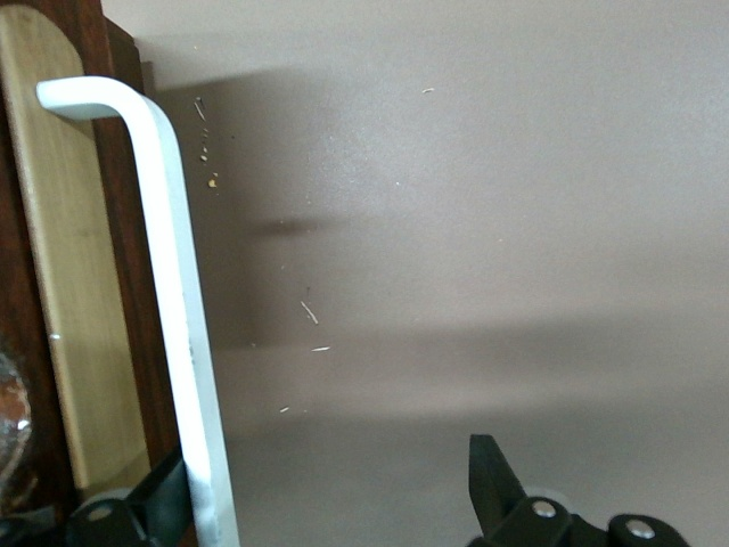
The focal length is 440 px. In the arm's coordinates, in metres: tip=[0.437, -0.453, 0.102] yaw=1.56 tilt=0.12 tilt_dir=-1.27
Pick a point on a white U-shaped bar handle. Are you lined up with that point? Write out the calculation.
White U-shaped bar handle: pixel (84, 97)
Going straight down, the gripper lands at: (370, 358)
Gap right in the image ~ -0.067 m
Gap up in the image ~ 0.120 m
Image right, in the arm's axes = (cos(yaw), sin(yaw)) = (cos(1.56), sin(1.56)) = (0.011, 1.000)
Image up, in the arm's axes = (-sin(yaw), cos(yaw)) = (-1.000, 0.011)
Move = gap right * image right + gap up * image up = -0.067 * (0.011, 1.000) + 0.120 * (-1.000, 0.011) = (-0.121, -0.066) m
Goal = tip + move = (0.437, -0.453) + (-0.121, -0.066) = (0.316, -0.519) m
Length of the move = sqrt((-0.121)**2 + (-0.066)**2) = 0.138 m
Lined up (within 0.02 m)? 0.138 >= 0.02, so no
